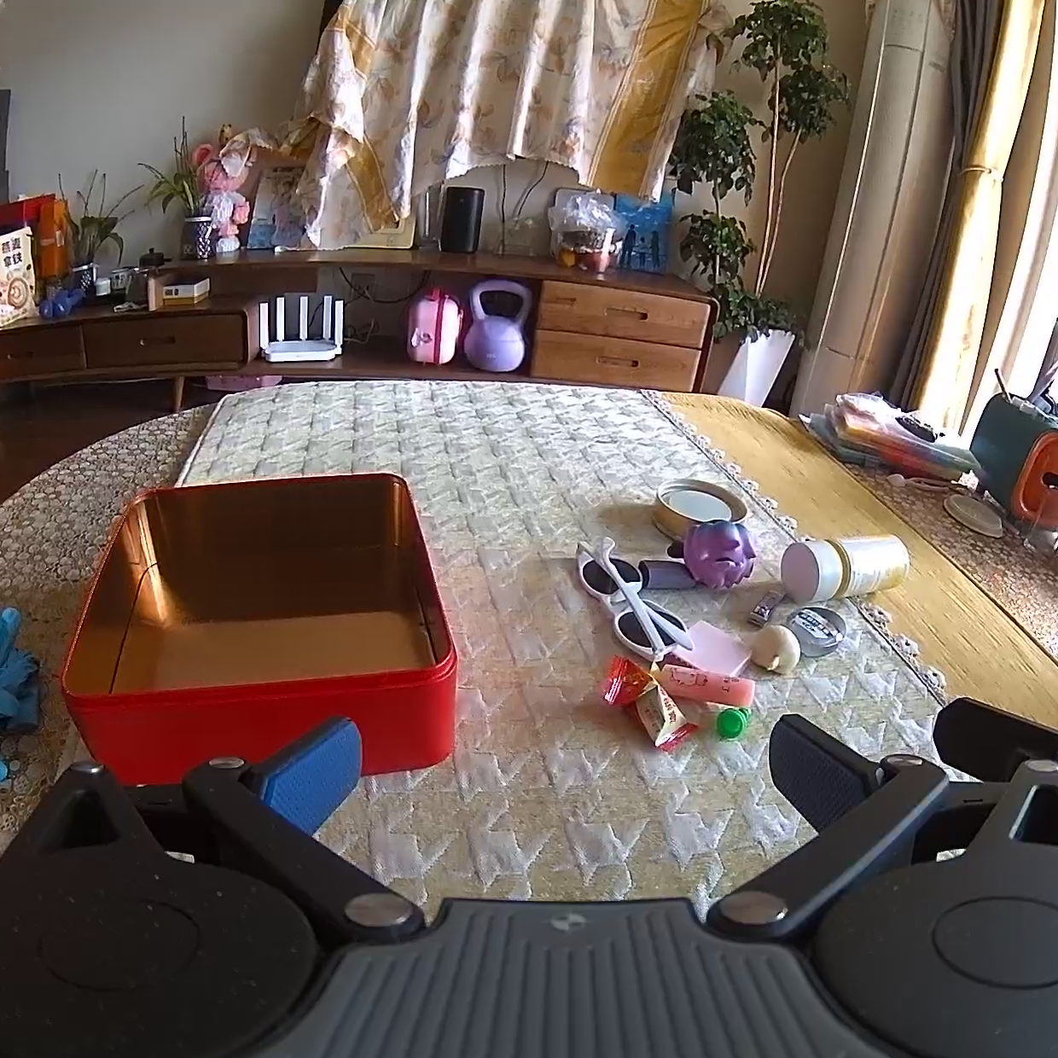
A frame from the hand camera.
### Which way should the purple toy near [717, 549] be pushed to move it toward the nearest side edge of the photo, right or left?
right

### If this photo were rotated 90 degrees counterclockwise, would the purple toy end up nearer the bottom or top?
top

